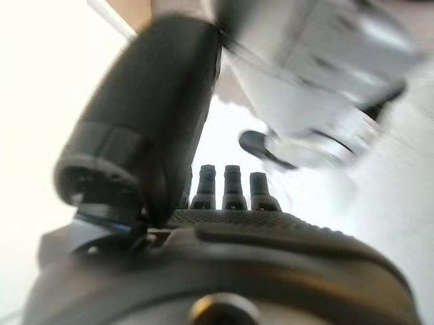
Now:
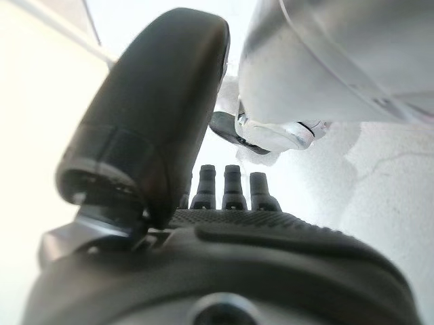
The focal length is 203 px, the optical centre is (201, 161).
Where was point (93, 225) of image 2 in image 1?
moved
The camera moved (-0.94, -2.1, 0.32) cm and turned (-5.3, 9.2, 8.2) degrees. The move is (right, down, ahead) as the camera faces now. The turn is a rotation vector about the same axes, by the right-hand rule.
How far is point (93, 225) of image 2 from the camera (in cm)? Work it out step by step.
Same point in image 1: it moved, so can't triangulate
Depth by eye ≈ 5.7 cm
